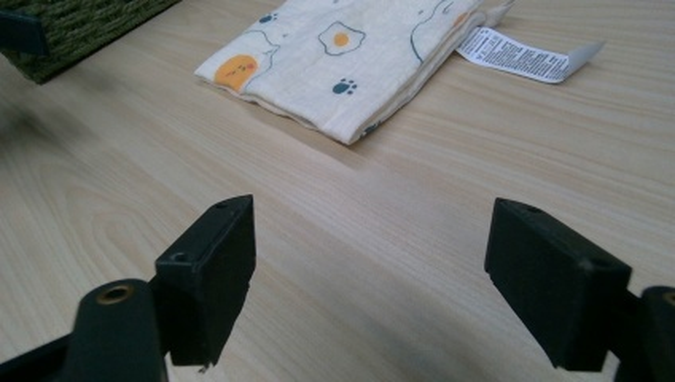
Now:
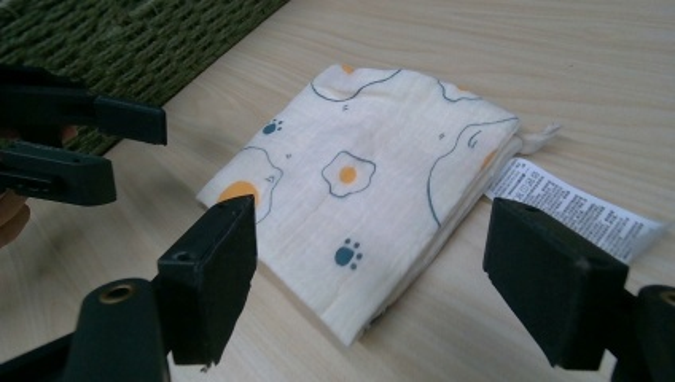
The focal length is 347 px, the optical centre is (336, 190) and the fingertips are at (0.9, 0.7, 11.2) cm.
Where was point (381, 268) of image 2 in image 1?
[374, 90]
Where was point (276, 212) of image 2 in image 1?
[277, 65]
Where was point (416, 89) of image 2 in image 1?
out of view
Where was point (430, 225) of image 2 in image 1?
[414, 61]
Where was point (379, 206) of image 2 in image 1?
[369, 57]
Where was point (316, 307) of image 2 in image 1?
[318, 120]
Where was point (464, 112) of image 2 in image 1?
out of view
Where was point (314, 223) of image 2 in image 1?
[312, 73]
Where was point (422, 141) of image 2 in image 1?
[404, 17]
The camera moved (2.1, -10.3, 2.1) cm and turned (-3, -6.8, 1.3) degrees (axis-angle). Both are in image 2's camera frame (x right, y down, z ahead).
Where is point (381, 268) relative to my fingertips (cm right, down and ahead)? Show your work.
In image 1: (374, 90)
Lens distortion: small
With the camera's turn undone = (374, 90) rotated by (3, 6.8, -1.3) degrees = (415, 66)
Disparity in y = 66 - 268 = -202 px
Pixels from centre = 66 - 190 = -124 px
Depth = (focal length * move down - pixels from centre * move ahead) / disparity = (347 * (-10.3) - (-124) * 2.1) / (-202) = (-3574.1 - (-260.4)) / (-202) = -3313.7 / (-202) = 16.4 cm
Right of the camera = (x - centre x) * depth / focal length = (381 - 336) * 16.4 / 347 = 2.1 cm
Down from the camera = (y - centre y) * depth / focal length = (268 - 190) * 16.4 / 347 = 3.7 cm
From the fingertips = (right, down, depth) - fingertips = (2.1, 3.7, 16.4) - (0.9, 0.7, 11.2) = (1.2, 3.0, 5.2) cm
Between the fingers? no
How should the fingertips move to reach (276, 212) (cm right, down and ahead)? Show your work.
In image 1: (277, 65)
Lens distortion: small
With the camera's turn undone = (277, 65) rotated by (3, 6.8, -1.3) degrees = (315, 47)
Disparity in y = 47 - 212 = -165 px
Pixels from centre = 47 - 190 = -143 px
Depth = (focal length * move down - pixels from centre * move ahead) / disparity = (347 * (-10.3) - (-143) * 2.1) / (-165) = (-3574.1 - (-300.3)) / (-165) = -3273.8 / (-165) = 19.8 cm
Right of the camera = (x - centre x) * depth / focal length = (276 - 336) * 19.8 / 347 = -3.4 cm
Down from the camera = (y - centre y) * depth / focal length = (212 - 190) * 19.8 / 347 = 1.3 cm
From the fingertips = (right, down, depth) - fingertips = (-3.4, 1.3, 19.8) - (0.9, 0.7, 11.2) = (-4.3, 0.6, 8.6) cm
Between the fingers? no
